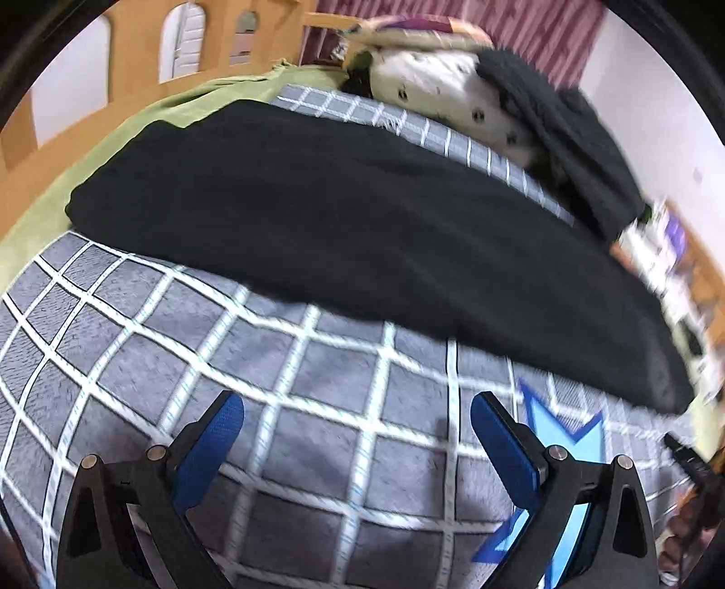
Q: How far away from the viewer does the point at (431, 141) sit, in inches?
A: Approx. 15.1 inches.
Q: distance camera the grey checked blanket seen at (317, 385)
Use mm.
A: Approx. 119 millimeters.
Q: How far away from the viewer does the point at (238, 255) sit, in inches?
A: Approx. 5.7 inches.
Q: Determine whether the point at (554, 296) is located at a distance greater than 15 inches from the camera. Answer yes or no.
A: No.
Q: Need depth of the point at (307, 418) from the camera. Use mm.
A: Approx. 108 millimeters.
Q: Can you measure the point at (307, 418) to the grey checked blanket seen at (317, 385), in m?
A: Approx. 0.016 meters.
